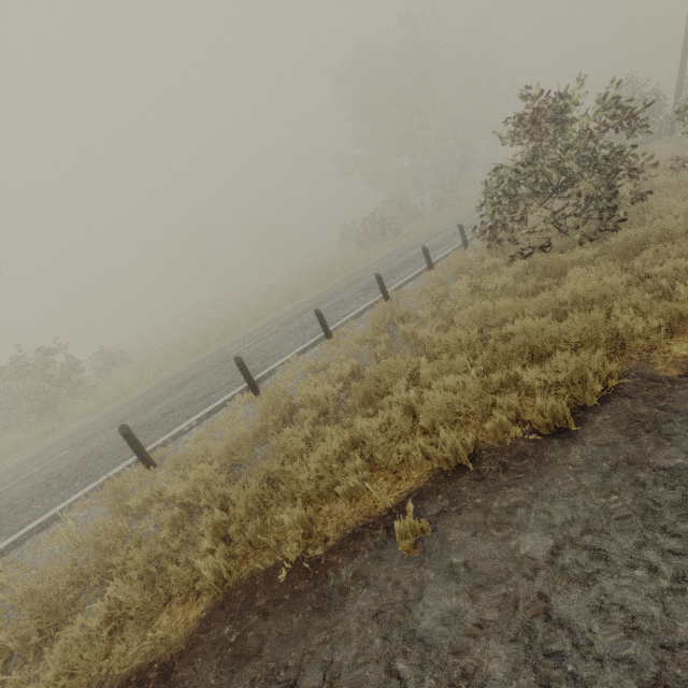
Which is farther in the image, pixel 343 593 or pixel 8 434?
pixel 8 434

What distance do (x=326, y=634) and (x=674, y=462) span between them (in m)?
3.44

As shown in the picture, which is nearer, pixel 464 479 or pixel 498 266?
pixel 464 479

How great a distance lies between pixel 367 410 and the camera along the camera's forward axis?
5359 mm

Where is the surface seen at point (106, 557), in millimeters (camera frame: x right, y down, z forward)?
(-3007, 2707, 4363)

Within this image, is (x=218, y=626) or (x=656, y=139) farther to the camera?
(x=656, y=139)

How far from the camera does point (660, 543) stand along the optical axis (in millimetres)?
2623

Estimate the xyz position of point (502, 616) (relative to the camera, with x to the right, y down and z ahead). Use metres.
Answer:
(1.19, 2.05, 2.59)

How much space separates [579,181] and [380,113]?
31.5 meters

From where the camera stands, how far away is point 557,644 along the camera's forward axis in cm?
233

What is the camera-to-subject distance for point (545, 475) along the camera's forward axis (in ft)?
11.4

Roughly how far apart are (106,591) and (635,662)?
16.1ft

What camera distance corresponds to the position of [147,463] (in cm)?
676

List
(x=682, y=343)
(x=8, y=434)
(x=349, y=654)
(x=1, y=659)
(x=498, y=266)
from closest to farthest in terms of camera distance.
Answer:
(x=349, y=654) < (x=1, y=659) < (x=682, y=343) < (x=498, y=266) < (x=8, y=434)

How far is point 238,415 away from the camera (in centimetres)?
763

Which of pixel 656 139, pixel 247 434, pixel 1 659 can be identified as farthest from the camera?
pixel 656 139

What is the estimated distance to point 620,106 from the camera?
7.30 metres

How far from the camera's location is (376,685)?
252cm

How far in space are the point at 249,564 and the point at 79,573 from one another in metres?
2.24

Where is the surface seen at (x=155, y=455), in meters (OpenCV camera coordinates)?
(-3.94, 2.32, 7.19)

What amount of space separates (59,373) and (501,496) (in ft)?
71.5

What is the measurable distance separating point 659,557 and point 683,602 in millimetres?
315

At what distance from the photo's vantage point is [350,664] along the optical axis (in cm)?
269
